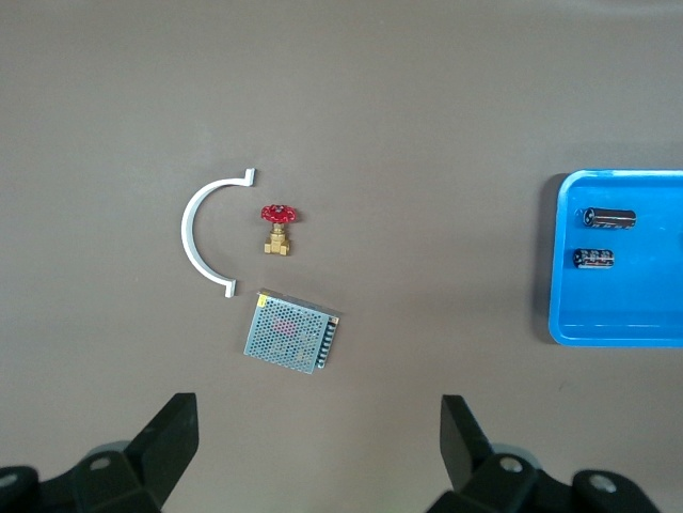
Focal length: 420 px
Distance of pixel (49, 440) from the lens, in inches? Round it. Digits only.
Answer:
28
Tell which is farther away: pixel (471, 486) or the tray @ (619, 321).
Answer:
tray @ (619, 321)
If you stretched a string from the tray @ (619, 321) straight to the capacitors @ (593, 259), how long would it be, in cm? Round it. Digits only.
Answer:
12
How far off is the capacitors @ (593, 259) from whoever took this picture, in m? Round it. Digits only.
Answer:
0.61
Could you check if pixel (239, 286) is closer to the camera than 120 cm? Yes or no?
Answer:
yes
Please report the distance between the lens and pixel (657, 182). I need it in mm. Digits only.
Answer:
603
